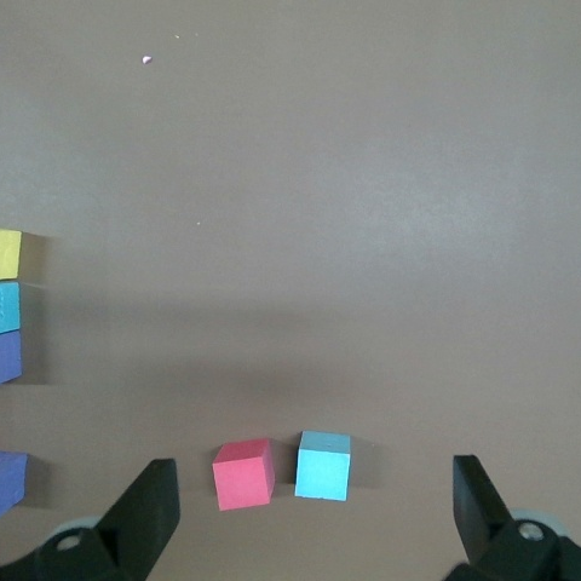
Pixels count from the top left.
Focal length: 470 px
**If I want the fingers aimed exactly at the pink block near (243, 472), how do I shift them without going forward?**
left by 10.8 cm, then down by 19.5 cm

**How far apart are the fingertips and the light blue block near (324, 453)?**
40.8 cm

**Camera-to-pink block near (243, 472) range?**
54.8 cm

